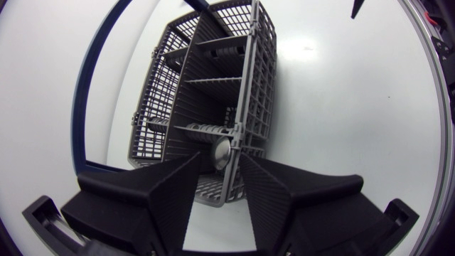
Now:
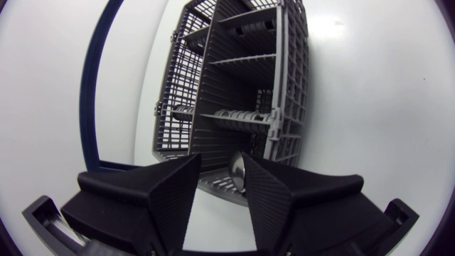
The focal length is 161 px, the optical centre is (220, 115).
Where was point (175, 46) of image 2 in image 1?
[155, 62]
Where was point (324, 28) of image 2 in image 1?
[293, 52]
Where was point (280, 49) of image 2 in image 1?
[246, 73]
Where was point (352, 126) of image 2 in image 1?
[314, 140]
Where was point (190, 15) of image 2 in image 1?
[171, 33]
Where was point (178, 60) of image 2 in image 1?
[157, 75]
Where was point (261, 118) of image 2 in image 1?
[227, 131]
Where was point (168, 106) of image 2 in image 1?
[145, 117]
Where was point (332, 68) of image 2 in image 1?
[297, 89]
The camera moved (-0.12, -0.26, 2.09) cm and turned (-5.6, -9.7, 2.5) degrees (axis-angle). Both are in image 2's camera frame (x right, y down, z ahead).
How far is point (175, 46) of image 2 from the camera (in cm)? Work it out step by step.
In image 1: (155, 62)
Lens distortion: too large to triangulate
Estimated depth ≈ 19.5 cm
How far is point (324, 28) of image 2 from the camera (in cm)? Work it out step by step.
In image 1: (293, 52)
Lens distortion: too large to triangulate
Estimated depth ≈ 17.3 cm
